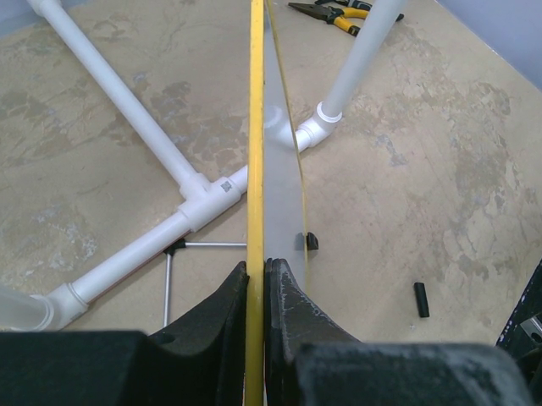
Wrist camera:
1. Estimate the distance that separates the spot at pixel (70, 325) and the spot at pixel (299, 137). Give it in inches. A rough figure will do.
13 inches
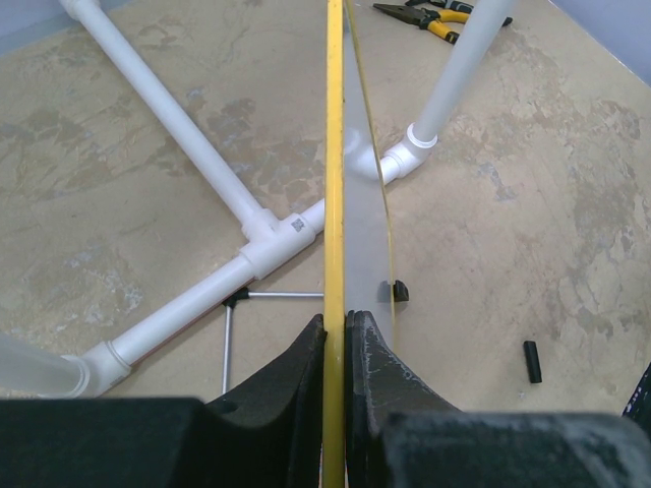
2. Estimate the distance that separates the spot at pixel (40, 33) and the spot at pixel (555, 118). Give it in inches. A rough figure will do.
24 inches
